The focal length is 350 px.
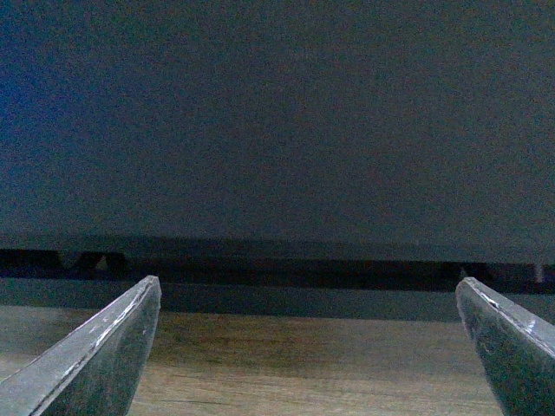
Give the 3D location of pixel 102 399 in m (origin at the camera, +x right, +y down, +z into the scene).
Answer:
(-0.038, 0.040, 0.074)

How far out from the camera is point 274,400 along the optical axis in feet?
1.46

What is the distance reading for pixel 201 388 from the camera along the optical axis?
458 millimetres

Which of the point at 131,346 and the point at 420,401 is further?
the point at 420,401

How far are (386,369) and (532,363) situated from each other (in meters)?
0.45

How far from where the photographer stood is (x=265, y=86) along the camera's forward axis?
9.59 inches

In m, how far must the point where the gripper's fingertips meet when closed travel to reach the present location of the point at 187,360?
0.45

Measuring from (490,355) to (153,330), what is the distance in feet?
0.30

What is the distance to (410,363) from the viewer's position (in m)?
0.47

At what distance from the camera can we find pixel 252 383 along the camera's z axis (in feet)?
1.51

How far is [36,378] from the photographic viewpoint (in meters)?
0.06

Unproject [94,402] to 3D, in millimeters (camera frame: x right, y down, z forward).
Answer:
(-38, 40, 71)

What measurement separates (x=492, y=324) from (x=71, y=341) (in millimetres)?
98

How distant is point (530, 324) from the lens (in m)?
0.08

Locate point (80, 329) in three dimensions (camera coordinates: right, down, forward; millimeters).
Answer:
(-43, 26, 75)

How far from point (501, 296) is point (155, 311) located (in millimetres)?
94

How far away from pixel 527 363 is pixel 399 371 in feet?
1.46

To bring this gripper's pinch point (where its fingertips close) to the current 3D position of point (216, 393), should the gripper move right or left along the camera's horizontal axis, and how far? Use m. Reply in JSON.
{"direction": "left", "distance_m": 0.089}

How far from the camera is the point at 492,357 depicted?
8.7 cm

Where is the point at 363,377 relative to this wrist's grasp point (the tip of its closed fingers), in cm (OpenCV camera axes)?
(10.9, 20.1, 36.4)

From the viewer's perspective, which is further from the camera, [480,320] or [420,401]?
[420,401]

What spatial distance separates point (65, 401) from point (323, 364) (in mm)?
467

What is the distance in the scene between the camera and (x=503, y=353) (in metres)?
0.08
